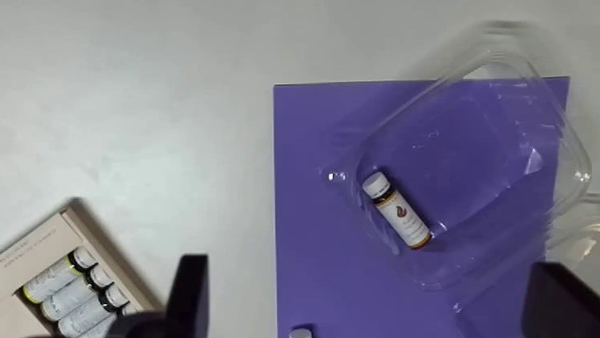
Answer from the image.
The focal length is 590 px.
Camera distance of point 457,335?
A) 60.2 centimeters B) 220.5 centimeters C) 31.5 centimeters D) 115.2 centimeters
A)
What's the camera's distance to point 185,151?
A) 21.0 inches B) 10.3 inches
A)
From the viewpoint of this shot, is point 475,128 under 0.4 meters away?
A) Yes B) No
B)
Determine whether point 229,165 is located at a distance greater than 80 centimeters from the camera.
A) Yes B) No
B)
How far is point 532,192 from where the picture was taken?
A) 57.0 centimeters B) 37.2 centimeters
A)
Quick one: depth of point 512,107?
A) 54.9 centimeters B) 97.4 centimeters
A)
